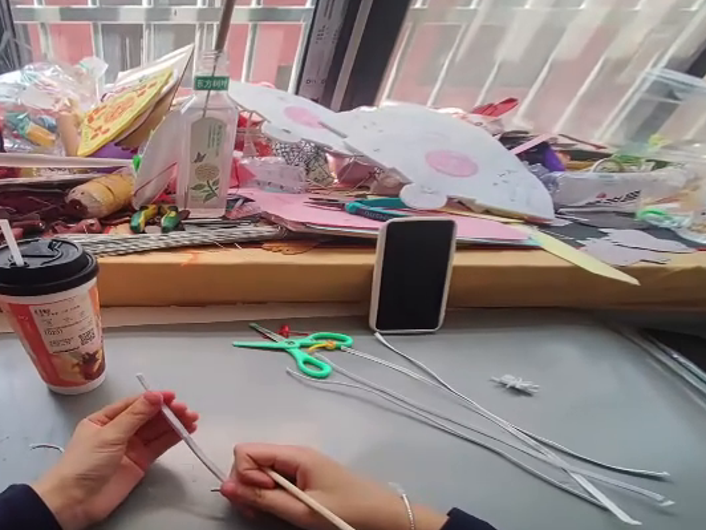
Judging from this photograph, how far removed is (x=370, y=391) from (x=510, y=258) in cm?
28.7

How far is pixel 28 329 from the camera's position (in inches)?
10.00

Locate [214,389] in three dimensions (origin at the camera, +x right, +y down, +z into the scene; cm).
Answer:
(-11.8, 15.2, 37.3)

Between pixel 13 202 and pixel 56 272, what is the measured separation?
37.5cm

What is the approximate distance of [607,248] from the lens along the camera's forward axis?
711mm

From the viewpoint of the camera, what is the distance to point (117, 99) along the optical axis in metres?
0.723

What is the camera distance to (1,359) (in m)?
0.350

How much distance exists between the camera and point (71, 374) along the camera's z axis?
29.7 cm

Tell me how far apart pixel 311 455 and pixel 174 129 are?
1.736ft

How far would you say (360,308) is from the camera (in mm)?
611

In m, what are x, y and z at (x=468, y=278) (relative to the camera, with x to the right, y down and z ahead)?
(0.117, 0.025, 0.571)

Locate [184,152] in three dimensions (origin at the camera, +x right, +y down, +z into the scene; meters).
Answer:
(-0.209, -0.198, 0.556)

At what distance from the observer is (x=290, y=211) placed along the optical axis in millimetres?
631

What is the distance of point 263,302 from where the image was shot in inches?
22.00

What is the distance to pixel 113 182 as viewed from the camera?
53.6 centimetres

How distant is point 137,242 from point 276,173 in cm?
33.5

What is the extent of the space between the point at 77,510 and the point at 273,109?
751 mm

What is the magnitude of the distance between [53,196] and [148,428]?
0.501 metres
